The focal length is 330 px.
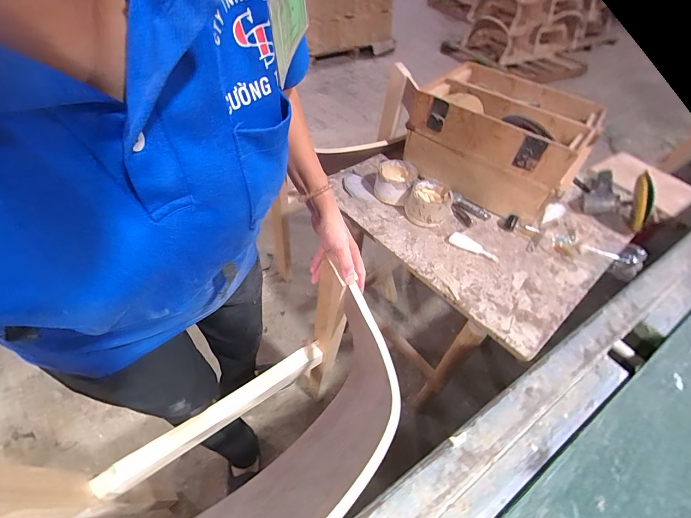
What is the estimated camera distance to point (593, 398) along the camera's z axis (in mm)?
427

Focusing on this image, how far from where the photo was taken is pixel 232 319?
0.623 metres

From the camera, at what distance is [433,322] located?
125.7cm

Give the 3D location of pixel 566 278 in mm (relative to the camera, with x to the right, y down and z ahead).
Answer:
(397, 36, 589)

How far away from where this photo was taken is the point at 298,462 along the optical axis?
0.441 m

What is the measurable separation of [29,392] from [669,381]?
155.1 centimetres

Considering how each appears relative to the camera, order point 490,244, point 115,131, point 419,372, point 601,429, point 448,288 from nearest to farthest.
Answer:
1. point 115,131
2. point 601,429
3. point 448,288
4. point 490,244
5. point 419,372

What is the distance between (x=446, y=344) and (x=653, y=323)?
0.722 m

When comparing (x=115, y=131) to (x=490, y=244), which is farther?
(x=490, y=244)

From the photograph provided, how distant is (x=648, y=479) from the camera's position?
1.212ft

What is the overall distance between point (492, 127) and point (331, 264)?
1.308 ft

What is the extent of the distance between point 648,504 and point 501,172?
51.3cm

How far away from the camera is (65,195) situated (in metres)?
0.166

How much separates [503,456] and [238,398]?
1.632 feet

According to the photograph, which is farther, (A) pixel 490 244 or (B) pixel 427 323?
(B) pixel 427 323

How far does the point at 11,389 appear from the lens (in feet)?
3.323

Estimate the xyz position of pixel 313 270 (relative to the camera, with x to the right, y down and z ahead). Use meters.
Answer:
(-0.053, 0.020, 0.547)

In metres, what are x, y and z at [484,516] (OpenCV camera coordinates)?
(0.145, 0.269, 0.343)

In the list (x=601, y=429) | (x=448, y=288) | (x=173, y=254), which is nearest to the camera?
(x=173, y=254)

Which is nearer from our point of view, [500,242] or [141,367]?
[141,367]

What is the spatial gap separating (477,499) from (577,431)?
6.15 inches

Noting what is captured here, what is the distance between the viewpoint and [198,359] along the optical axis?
0.632 meters

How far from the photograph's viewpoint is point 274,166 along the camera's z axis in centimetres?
26.4
